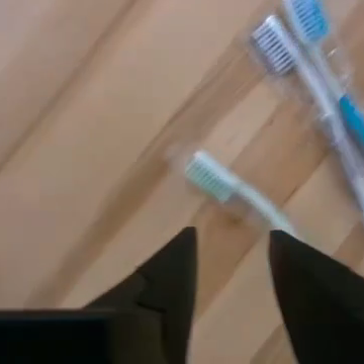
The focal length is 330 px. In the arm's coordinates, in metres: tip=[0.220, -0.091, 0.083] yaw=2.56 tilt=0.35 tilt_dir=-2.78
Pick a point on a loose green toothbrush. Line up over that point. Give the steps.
Loose green toothbrush: pixel (216, 184)
Spot straight below the gripper: (185, 203)
Error right in the image ≈ 0.021 m
Error up in the image ≈ 0.012 m
Image right, in the arm's axes = (cos(yaw), sin(yaw)) = (cos(2.56), sin(2.56)) = (-0.836, 0.549)
Image up, in the arm's axes = (-sin(yaw), cos(yaw)) = (-0.549, -0.836)
Move = error right × image right + error up × image up = 0.021 × (-0.836, 0.549) + 0.012 × (-0.549, -0.836) = (-0.024, 0.001) m
Target = tip + move = (0.220, -0.091) + (-0.024, 0.001) = (0.196, -0.090) m
Distance to move = √((-0.024)² + 0.001²) = 0.024 m
Lined up already (within 0.02 m)? 0.024 ≥ 0.02, so no
